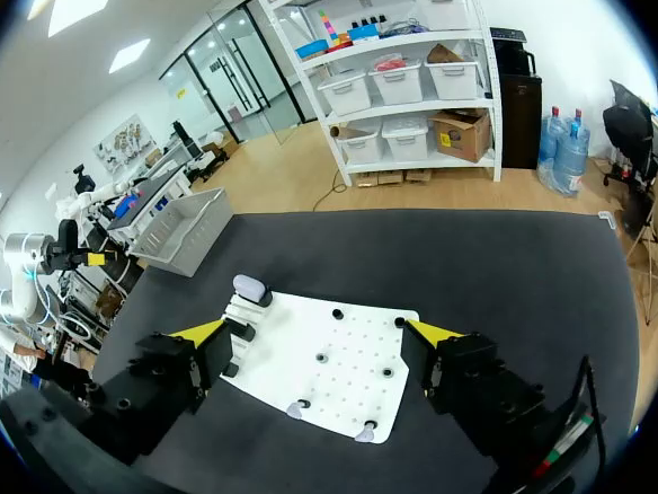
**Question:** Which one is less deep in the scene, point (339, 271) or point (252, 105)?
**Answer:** Point (339, 271)

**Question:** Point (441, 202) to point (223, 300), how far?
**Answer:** 1.40 m

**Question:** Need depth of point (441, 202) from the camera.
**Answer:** 1.40 m

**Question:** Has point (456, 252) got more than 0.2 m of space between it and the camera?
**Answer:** Yes

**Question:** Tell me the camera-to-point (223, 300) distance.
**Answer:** 0.40 m

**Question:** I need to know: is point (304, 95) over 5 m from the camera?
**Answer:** No

